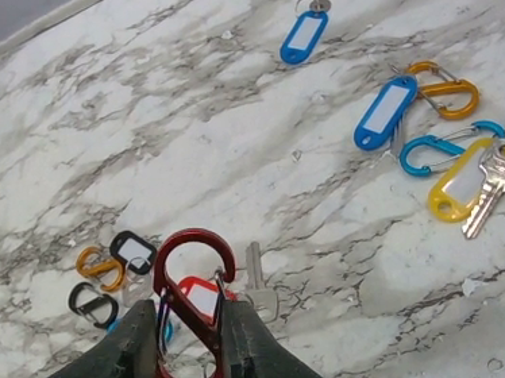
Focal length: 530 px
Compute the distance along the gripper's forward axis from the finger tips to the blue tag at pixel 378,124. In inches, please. Roughly 6.5 in ahead of the tips.
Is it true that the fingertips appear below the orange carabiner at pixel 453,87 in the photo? Yes.
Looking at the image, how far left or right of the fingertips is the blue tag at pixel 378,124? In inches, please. For the blue tag at pixel 378,124: 4.1 in right.
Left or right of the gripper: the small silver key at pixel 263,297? Confirmed: right.
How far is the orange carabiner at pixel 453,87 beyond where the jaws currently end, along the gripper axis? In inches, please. Approximately 6.7 in.
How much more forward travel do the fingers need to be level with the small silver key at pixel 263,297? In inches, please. 3.4 in in the pointing direction.
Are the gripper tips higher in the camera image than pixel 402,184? No.
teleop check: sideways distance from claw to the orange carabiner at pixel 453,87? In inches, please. 5.5 in right, more or less.
